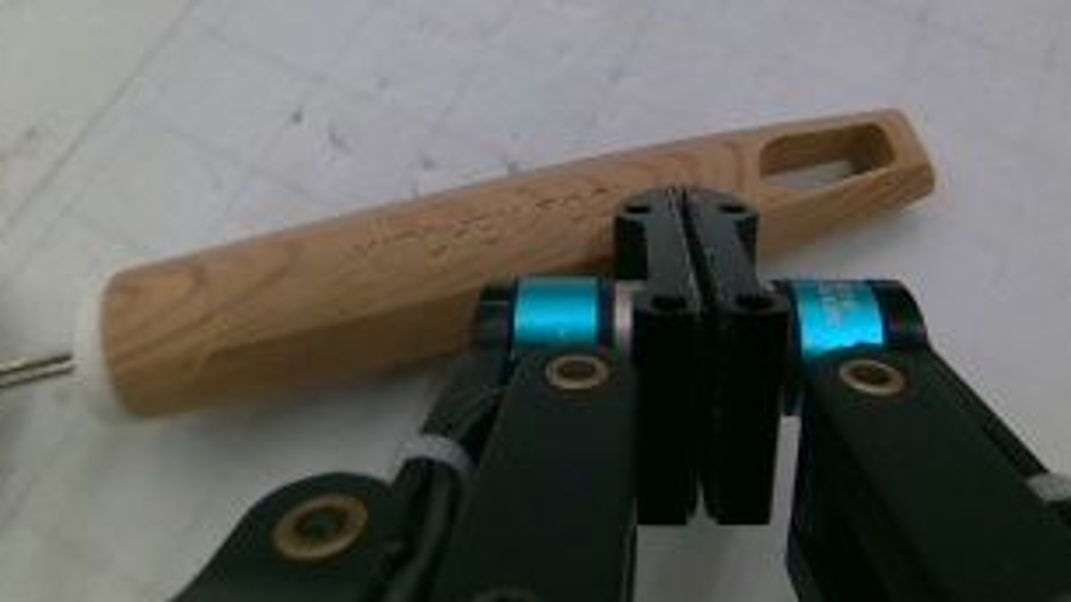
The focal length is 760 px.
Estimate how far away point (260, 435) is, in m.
0.109
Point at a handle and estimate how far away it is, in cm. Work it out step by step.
Location: (299, 306)
Opposite edges: (79, 360), (926, 157)
Span in the image = sqrt((926 - 79)^2 + (360 - 157)^2) = 871 px
True span ≈ 12.3 cm
Distance from the camera = focal length * true span / span in the image = 760 * 12.3 / 871 = 10.7 cm
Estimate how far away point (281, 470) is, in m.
0.107
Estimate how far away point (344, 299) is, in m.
0.101
